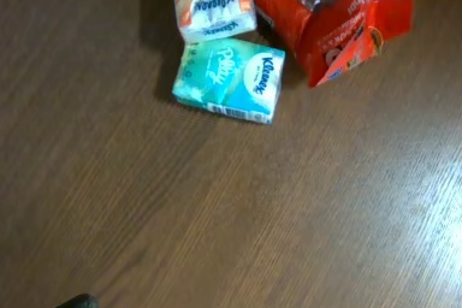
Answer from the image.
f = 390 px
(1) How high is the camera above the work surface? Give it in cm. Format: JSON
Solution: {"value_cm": 31.1}
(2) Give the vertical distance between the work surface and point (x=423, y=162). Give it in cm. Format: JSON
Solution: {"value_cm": 0.0}
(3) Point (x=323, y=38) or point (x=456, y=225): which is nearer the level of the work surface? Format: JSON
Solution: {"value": "point (x=456, y=225)"}
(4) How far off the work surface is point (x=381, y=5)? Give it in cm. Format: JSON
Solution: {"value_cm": 5.7}
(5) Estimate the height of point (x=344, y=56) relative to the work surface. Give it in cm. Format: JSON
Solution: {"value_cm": 5.4}
